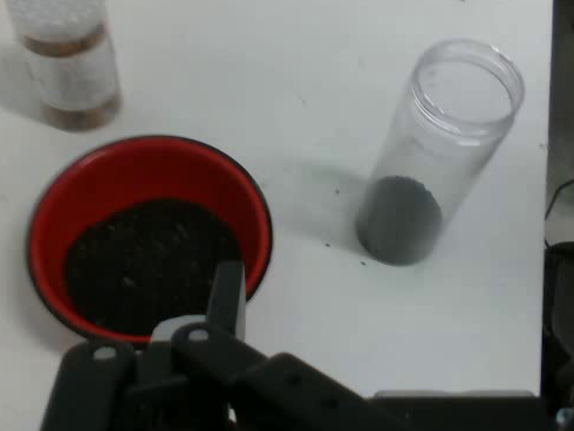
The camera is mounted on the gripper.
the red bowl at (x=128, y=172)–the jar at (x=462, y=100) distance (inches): 9.4
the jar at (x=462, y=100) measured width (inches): 2.3
